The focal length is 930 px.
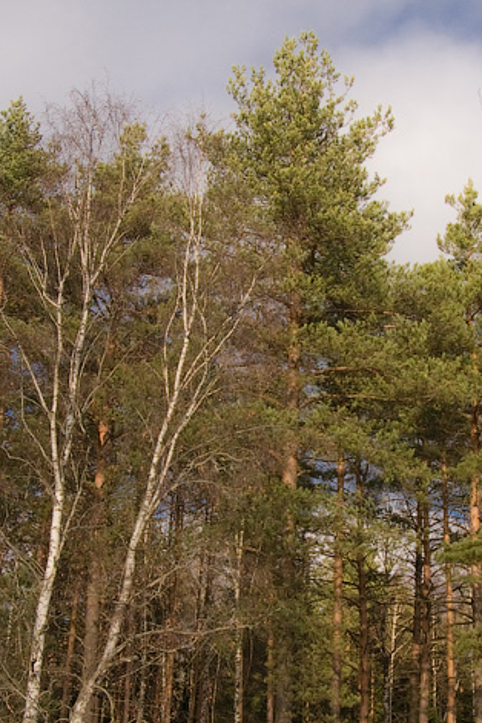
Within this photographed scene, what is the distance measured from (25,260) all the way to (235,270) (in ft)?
12.0

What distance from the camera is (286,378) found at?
19.3 metres

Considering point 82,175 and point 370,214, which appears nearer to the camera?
point 82,175

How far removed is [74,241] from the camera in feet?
49.7

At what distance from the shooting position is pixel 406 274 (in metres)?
20.3

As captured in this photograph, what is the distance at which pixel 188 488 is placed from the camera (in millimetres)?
17859

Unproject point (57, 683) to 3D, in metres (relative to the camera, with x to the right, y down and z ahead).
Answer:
(-3.51, 6.20, 17.84)

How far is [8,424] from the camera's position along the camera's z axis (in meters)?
20.1

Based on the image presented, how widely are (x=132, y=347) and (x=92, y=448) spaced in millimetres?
2675

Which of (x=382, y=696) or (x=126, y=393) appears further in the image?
(x=382, y=696)

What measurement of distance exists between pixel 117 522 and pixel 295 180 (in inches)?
308

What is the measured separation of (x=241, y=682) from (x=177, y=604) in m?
6.72

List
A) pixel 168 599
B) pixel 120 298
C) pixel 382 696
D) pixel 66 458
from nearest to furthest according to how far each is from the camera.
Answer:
1. pixel 66 458
2. pixel 120 298
3. pixel 168 599
4. pixel 382 696

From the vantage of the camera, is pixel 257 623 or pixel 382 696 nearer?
pixel 257 623

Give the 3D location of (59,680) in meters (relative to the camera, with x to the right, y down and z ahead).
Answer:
(-3.56, 6.27, 18.21)

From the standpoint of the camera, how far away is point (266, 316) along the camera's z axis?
1936cm

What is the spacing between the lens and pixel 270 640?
18921 millimetres

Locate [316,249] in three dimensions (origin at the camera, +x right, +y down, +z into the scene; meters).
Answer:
(1.66, -2.40, 20.26)

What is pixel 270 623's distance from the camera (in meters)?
17.8

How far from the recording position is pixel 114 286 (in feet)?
56.3

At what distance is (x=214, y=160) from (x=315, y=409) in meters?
5.56

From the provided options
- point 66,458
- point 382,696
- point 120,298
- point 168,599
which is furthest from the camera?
point 382,696

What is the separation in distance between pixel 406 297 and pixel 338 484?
20.3 ft
